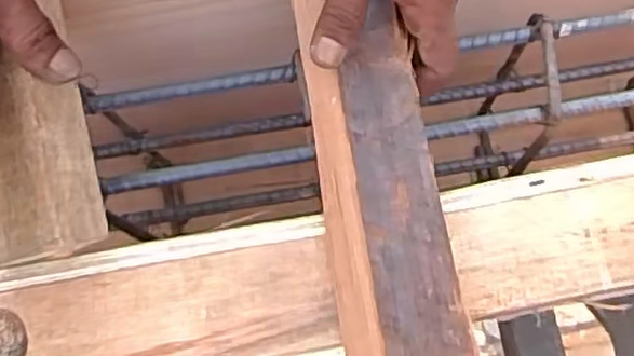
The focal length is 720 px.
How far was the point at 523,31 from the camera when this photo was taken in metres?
0.466

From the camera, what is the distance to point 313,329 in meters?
0.382

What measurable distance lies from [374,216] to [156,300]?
0.396 ft

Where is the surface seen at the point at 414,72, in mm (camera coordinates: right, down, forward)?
(54, -58, 394)

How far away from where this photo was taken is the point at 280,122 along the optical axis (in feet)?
1.915

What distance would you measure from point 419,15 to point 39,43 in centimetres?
19.2

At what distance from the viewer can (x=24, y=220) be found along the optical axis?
0.368m

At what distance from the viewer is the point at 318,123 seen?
39.5 cm

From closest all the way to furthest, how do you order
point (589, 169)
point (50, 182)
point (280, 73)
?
point (50, 182) < point (589, 169) < point (280, 73)

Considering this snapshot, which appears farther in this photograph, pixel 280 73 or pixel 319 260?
pixel 280 73

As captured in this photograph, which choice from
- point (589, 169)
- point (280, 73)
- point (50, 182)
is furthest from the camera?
point (280, 73)

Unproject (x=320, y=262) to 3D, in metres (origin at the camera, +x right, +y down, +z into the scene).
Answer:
(0.002, 0.044, 0.390)

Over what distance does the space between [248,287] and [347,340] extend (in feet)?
0.191

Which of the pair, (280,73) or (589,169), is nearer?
(589,169)

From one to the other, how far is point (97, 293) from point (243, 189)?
1.040 ft

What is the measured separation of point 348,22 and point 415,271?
0.429ft

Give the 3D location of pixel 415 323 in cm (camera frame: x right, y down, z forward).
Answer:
(4.9, 7.0, 36.3)

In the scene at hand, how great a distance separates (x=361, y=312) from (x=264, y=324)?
0.168 feet

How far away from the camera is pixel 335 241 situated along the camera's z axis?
1.255 feet

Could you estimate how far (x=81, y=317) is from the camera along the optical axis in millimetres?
386

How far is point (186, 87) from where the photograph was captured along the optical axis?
1.512ft

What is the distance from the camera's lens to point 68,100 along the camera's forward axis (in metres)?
0.384
